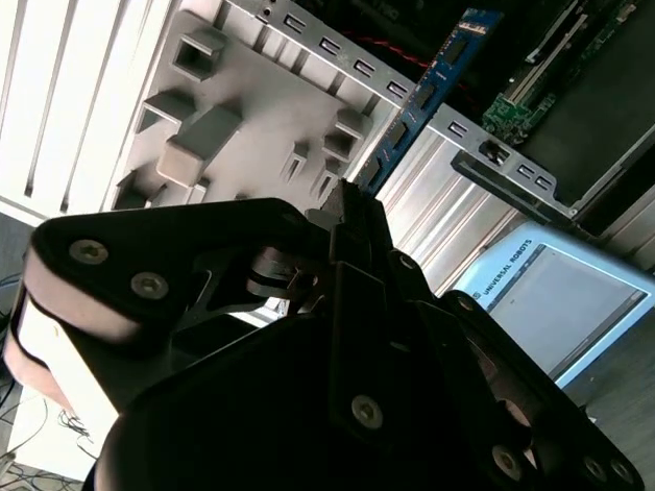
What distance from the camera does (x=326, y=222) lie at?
0.137 m

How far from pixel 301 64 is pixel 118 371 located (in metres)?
0.369

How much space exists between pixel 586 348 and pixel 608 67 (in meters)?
0.361

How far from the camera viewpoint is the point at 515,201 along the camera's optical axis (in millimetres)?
300

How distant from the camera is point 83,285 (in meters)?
0.071

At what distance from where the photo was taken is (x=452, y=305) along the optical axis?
0.120 meters

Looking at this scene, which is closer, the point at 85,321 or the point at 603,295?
the point at 85,321

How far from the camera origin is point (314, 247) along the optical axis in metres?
0.118

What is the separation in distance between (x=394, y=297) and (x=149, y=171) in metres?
0.396

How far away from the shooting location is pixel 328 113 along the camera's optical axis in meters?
0.402

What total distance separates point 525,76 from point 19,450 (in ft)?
7.674

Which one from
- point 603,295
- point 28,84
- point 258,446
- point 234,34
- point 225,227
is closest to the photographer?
point 258,446

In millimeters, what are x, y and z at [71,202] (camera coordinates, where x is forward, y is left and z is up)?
(467, 293, 49)

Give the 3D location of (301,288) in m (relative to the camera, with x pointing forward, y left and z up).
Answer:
(0.116, 0.007, -0.012)

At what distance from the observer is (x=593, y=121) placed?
0.329 metres

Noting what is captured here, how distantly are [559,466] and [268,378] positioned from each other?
0.209ft

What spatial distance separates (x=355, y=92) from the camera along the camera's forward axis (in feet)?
1.299

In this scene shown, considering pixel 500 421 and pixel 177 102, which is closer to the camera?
pixel 500 421

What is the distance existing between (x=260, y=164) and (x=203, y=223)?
343 millimetres

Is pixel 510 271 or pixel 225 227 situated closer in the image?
pixel 225 227

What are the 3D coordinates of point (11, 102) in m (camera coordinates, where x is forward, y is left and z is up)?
(0.408, 0.317, 0.144)

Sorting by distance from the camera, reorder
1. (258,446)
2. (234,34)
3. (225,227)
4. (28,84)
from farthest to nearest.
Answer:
(28,84), (234,34), (225,227), (258,446)

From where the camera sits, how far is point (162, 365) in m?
0.076
